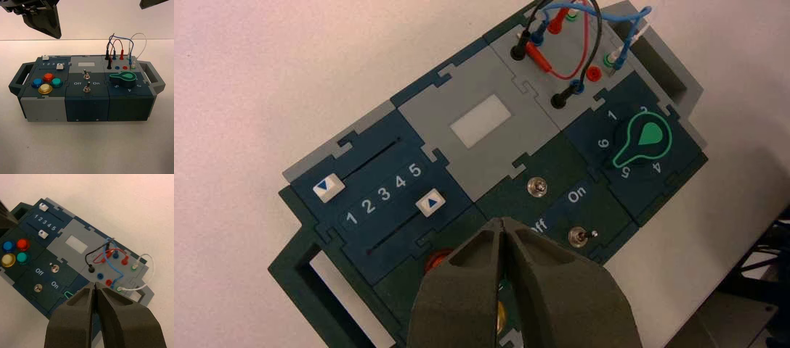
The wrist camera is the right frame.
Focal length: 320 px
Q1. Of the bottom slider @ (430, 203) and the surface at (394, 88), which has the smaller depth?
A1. It looks like the bottom slider @ (430, 203) is nearer.

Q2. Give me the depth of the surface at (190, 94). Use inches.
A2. 12.2 inches or so.

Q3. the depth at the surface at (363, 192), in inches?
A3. The depth is 9.4 inches.

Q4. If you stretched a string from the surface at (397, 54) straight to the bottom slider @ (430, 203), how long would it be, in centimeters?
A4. It comes to 20.2 centimeters.

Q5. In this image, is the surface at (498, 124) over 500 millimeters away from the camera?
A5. No.

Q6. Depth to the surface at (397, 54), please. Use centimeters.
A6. The depth is 34.8 centimeters.

